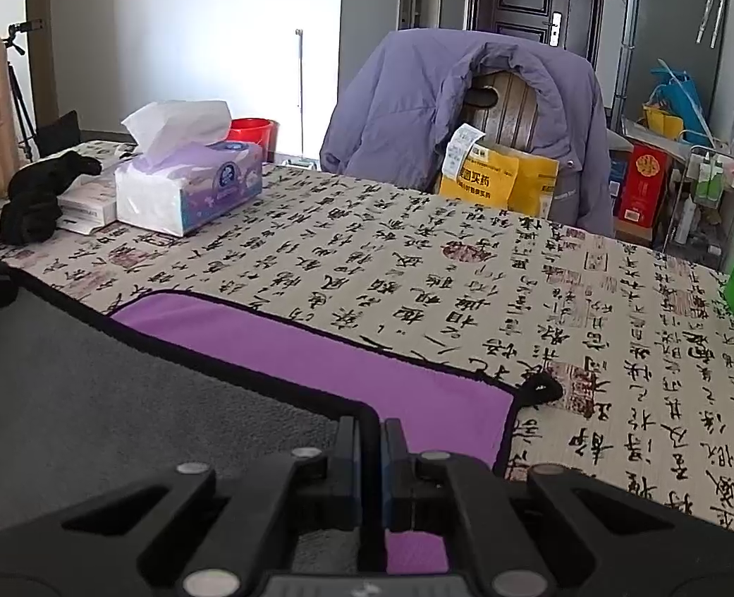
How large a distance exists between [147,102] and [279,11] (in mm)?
1290

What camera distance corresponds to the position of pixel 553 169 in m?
0.75

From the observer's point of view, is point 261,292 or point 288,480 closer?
point 288,480

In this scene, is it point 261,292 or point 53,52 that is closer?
point 261,292

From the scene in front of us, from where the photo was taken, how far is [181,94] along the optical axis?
3.14m

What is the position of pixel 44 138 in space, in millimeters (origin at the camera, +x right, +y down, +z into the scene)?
(-1334, -667, 1807)

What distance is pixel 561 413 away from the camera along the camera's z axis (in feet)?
0.97

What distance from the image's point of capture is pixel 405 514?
0.298 ft

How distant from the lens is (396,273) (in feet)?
1.43

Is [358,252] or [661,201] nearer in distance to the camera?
[358,252]

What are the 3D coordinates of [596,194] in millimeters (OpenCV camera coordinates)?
(419, -191, 881)

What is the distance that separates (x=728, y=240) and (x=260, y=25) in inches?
102.39

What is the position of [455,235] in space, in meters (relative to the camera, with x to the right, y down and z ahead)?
(0.087, -0.062, 0.512)

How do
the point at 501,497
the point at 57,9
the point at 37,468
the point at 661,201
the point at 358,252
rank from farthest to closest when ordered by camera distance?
the point at 57,9, the point at 661,201, the point at 358,252, the point at 37,468, the point at 501,497

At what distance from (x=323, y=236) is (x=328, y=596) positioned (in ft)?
1.48

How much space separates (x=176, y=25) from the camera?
114.28 inches

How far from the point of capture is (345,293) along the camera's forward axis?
406 millimetres

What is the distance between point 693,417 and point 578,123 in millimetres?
671

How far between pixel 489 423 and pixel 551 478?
20.3 cm

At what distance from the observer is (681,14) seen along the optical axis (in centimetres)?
209.9

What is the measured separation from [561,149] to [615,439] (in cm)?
65.2

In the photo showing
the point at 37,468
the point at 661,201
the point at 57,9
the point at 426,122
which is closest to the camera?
the point at 37,468

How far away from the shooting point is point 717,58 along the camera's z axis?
210.7 cm
